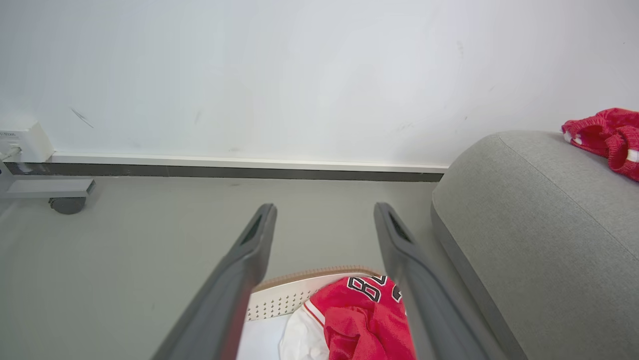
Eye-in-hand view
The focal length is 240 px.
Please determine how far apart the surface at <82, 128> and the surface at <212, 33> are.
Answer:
404 mm.
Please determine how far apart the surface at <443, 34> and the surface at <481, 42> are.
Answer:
113 mm.
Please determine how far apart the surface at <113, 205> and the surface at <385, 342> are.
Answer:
682 mm.
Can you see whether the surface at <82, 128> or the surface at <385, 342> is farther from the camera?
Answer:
The surface at <82, 128>.
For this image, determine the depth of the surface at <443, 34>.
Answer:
558 mm.
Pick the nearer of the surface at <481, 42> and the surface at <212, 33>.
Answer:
The surface at <212, 33>.
